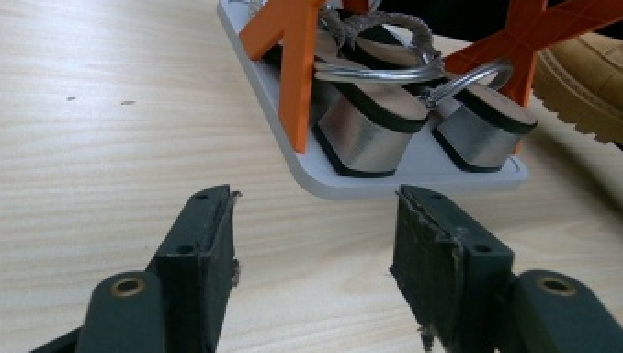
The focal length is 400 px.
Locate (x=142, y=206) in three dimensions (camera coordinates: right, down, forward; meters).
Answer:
(-0.089, 0.016, 0.204)

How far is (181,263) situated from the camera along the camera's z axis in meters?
0.070

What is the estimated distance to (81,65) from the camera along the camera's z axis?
26.0 cm

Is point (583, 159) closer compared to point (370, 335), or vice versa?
point (370, 335)

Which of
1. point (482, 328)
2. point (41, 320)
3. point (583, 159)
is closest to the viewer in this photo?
point (482, 328)

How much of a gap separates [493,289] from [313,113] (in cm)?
23.1

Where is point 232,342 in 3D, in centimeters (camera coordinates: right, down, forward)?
(-3.5, 7.4, 17.4)

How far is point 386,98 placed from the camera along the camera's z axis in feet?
0.829

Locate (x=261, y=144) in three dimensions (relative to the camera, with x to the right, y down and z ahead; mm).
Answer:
(-35, -22, 277)

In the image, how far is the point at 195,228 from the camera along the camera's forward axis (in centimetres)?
8.0

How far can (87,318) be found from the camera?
5.8 centimetres

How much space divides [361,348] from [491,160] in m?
0.206

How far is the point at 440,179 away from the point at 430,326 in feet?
0.795

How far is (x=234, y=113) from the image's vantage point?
11.40 inches

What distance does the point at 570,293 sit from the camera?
66 millimetres

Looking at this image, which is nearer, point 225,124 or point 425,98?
point 225,124

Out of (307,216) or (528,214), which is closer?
(307,216)

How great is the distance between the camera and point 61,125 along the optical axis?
0.717ft

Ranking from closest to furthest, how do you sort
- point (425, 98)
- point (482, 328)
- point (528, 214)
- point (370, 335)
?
point (482, 328), point (370, 335), point (425, 98), point (528, 214)

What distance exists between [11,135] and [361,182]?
20.6 centimetres

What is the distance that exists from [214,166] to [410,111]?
126 mm

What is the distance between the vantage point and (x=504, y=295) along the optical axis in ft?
0.241

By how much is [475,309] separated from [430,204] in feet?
0.086
